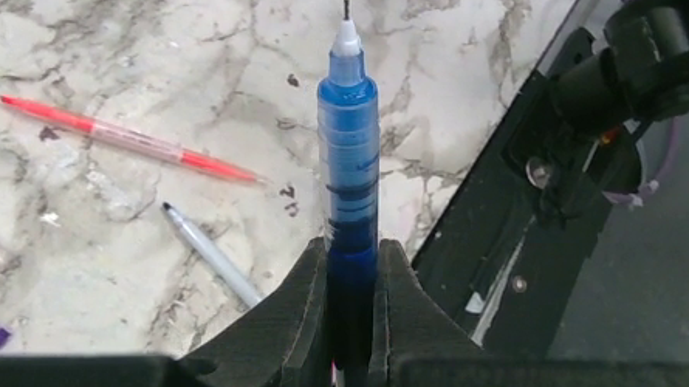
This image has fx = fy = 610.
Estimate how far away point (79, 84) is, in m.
0.334
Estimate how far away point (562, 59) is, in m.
0.565
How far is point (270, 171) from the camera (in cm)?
37.8
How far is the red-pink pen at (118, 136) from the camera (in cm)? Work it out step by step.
Real size ≈ 14.6 cm
Endpoints: (1, 100), (265, 182)
Size in pixels = √((265 − 1)² + (182 − 100)²) = 276 px
Depth = focal length × real size ÷ size in pixels = 610 × 14.6 ÷ 276 = 32.3 cm
